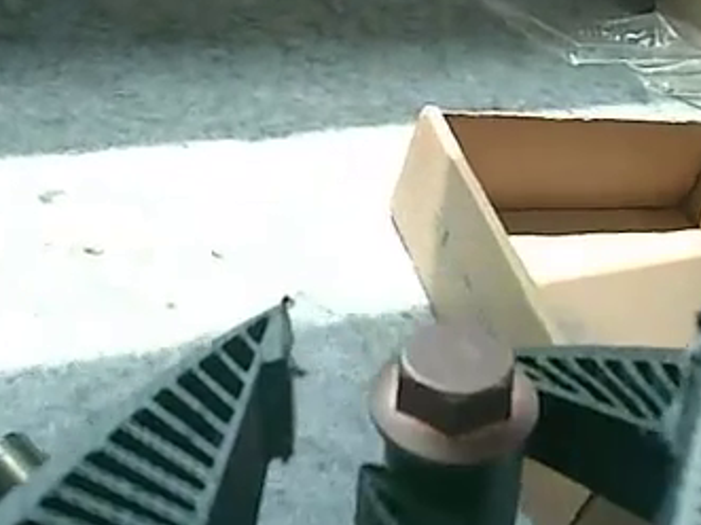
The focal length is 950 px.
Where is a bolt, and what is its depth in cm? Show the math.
Location: (454, 369)
Edges: (400, 377), (512, 384)
Apparent size = √((512 - 400)² + (384 - 377)²) = 112 px
Physical size ≈ 1.4 cm
Distance from the camera = focal length · physical size / apparent size = 950 · 1.4 / 112 = 11.9 cm
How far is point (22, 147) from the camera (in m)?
0.36
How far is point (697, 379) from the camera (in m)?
0.11
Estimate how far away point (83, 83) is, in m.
0.40
